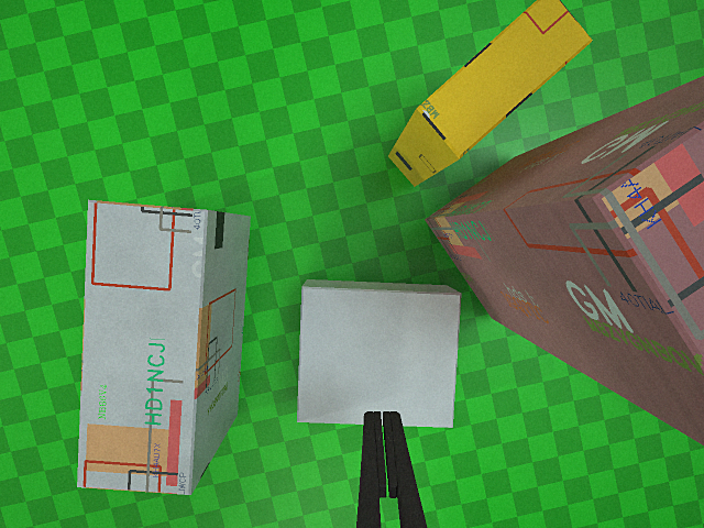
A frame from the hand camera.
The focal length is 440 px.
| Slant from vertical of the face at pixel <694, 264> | 90° |
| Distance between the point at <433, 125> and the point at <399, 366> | 10.8 centimetres |
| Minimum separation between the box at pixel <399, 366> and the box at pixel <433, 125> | 4.8 centimetres |
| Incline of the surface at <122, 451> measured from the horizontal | 0° |
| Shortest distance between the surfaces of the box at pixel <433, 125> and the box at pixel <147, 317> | 7.4 centimetres |
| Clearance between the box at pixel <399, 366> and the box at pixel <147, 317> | 3.0 centimetres |
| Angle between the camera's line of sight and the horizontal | 86° |
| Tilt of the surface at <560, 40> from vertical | 90° |
